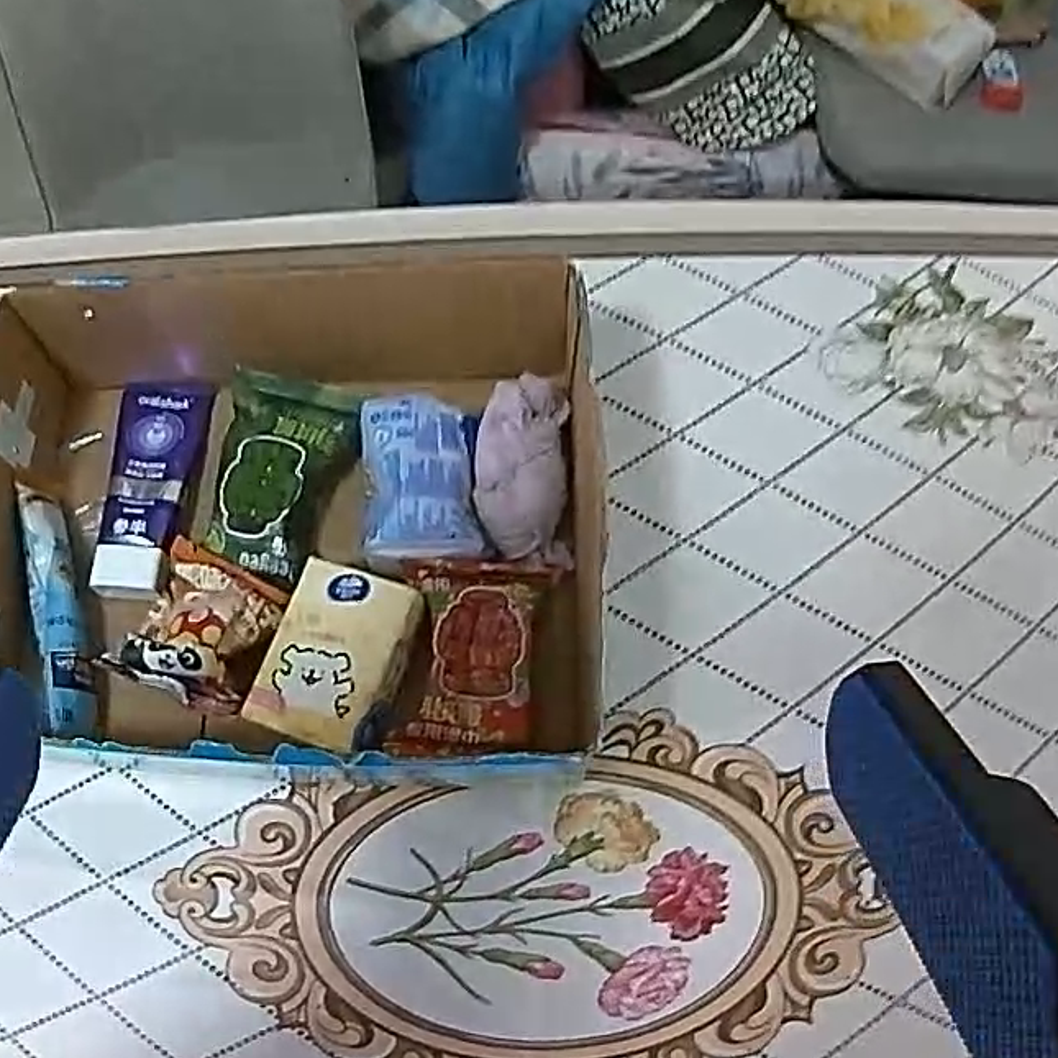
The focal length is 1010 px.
<question>If y grows downward from the top of the photo, does the cream bear pack at pixel [332, 650] have a smaller y than the flower medallion?
(A) no
(B) yes</question>
<answer>(B)</answer>
<question>When the cream bear pack at pixel [332, 650] is dragged toward the photo's centre, which side of it trails, left or right?
(A) left
(B) right</question>
<answer>(A)</answer>
<question>Would taping a card over the right half of the image leave the purple-white box at pixel [151, 486] mostly uncovered?
(A) yes
(B) no</question>
<answer>(A)</answer>
